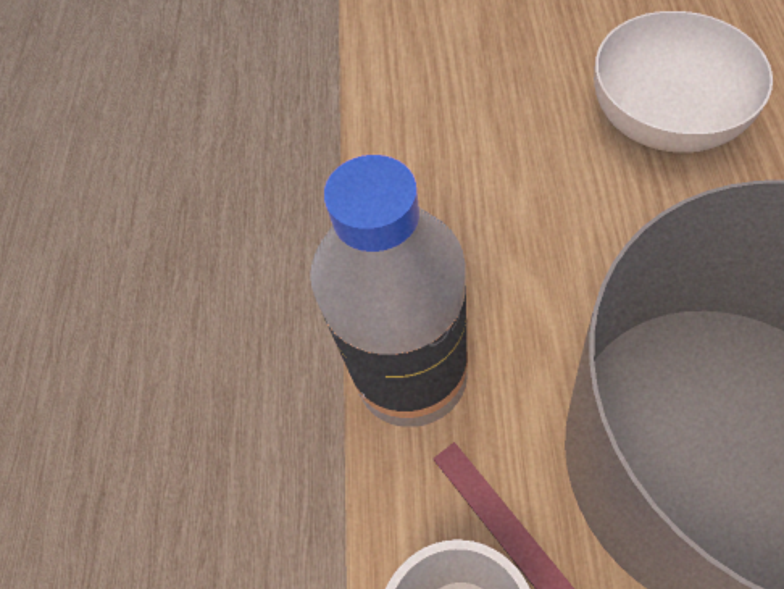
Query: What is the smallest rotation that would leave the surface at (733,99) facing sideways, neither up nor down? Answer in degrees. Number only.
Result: 50
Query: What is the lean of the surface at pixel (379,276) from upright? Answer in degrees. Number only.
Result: 29
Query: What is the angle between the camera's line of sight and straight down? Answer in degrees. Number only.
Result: 31
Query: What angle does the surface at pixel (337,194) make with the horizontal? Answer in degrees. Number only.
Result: 0
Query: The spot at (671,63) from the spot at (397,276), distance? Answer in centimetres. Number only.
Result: 31.1
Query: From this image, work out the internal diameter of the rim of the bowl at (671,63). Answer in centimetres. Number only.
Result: 10.3
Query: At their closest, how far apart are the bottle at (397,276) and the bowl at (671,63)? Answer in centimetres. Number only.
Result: 16.2
